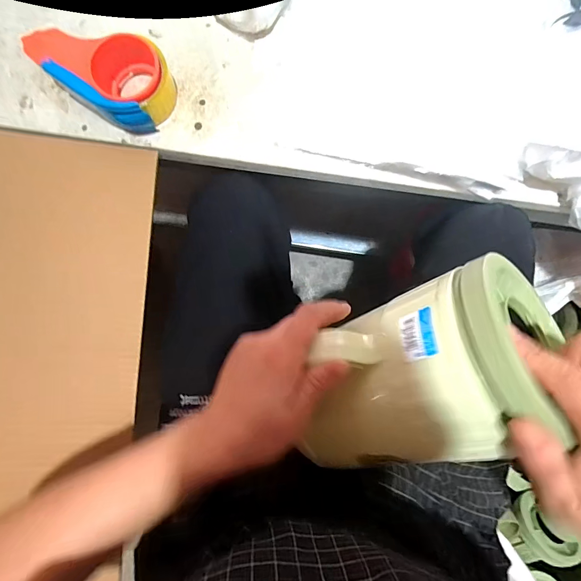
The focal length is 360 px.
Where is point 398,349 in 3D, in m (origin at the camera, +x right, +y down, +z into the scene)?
(0.075, 0.041, 0.251)

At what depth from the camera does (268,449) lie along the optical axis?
255mm

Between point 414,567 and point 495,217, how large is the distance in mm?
356

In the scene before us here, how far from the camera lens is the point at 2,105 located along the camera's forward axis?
0.453 metres

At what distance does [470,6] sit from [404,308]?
44.5cm

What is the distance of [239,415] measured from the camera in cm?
26.6

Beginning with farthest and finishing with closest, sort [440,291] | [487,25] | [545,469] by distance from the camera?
[487,25], [440,291], [545,469]

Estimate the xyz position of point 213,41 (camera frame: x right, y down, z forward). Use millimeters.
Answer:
(-101, -325, 471)

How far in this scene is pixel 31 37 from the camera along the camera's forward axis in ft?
1.320

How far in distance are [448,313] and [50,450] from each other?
45.2 cm

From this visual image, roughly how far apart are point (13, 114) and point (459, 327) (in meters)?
0.564

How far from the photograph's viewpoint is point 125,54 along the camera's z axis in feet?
1.319

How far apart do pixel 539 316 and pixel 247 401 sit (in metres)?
0.235

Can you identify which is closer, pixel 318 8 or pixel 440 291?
pixel 440 291

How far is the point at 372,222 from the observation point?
1206 mm

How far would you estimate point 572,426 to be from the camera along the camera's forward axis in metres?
0.200

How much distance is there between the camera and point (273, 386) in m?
0.261

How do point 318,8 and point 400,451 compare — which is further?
point 318,8

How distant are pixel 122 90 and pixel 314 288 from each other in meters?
0.722

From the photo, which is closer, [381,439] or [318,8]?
[381,439]

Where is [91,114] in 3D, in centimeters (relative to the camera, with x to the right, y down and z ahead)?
(-25.4, -22.5, 46.1)

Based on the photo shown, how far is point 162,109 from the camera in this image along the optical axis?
0.444 metres

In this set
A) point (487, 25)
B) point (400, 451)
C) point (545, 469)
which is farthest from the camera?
point (487, 25)
